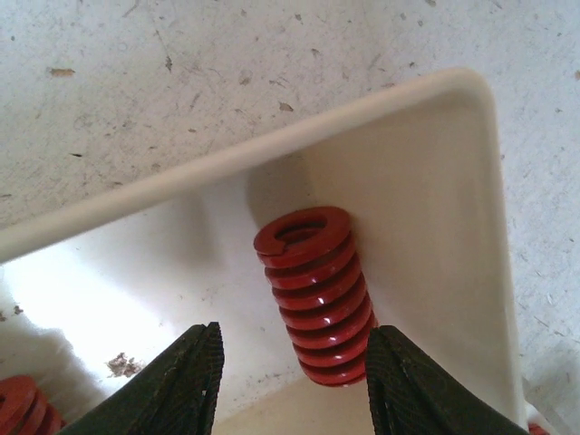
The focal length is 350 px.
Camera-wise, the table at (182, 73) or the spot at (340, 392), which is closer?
table at (182, 73)
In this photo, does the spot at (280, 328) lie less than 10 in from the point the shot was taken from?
yes
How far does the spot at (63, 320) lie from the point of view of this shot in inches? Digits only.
4.1
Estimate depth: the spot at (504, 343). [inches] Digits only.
2.8
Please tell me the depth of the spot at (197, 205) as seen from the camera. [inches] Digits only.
4.4
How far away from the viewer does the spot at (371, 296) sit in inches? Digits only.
4.7
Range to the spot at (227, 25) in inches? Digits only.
4.1
